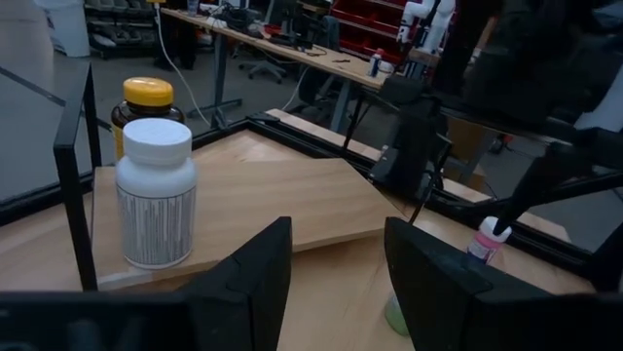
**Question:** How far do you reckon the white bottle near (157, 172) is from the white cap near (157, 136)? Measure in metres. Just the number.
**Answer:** 0.028

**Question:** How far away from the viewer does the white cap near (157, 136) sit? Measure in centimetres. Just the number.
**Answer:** 24.5

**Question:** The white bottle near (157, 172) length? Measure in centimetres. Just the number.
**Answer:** 13.6

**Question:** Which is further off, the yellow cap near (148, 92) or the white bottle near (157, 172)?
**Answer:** yellow cap

